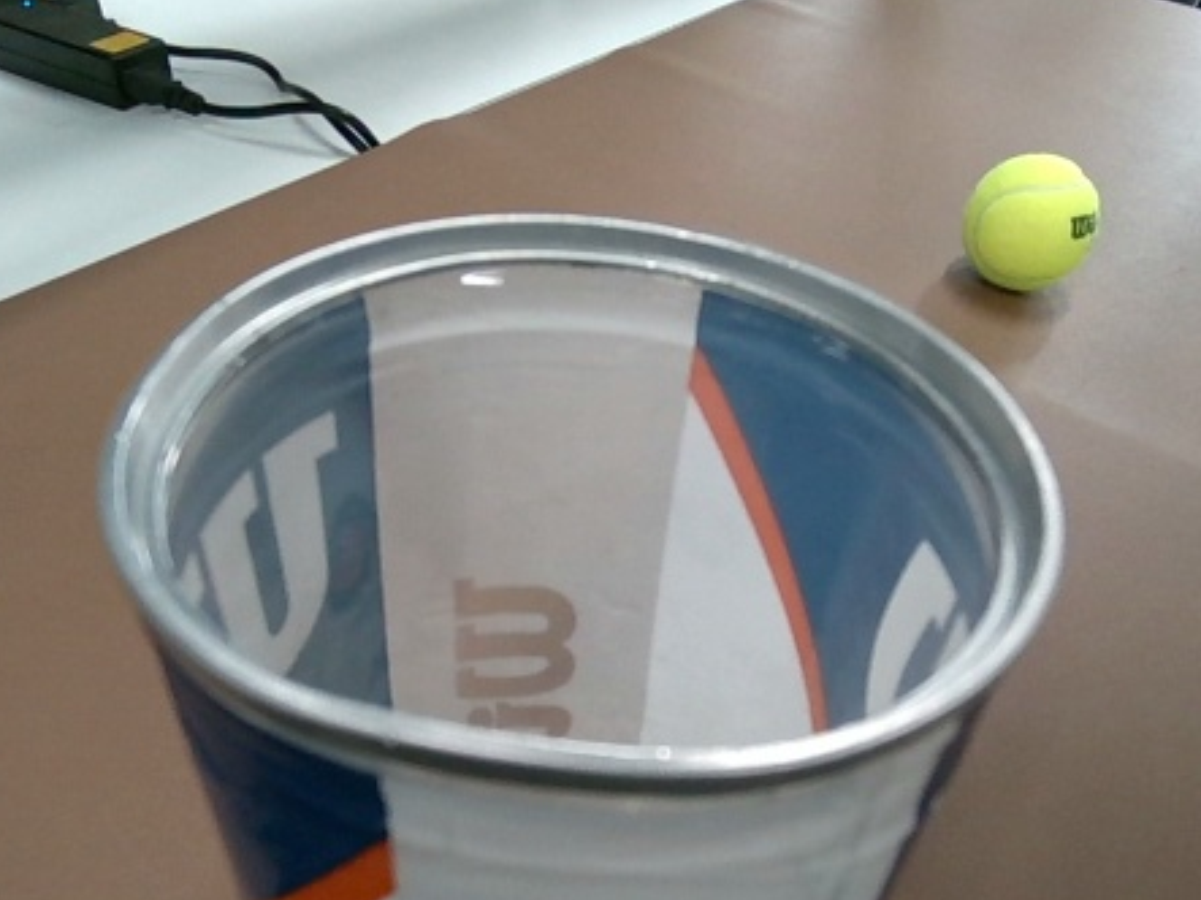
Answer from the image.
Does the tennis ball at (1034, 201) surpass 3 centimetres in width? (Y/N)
Y
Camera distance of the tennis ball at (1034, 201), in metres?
about 0.52 metres
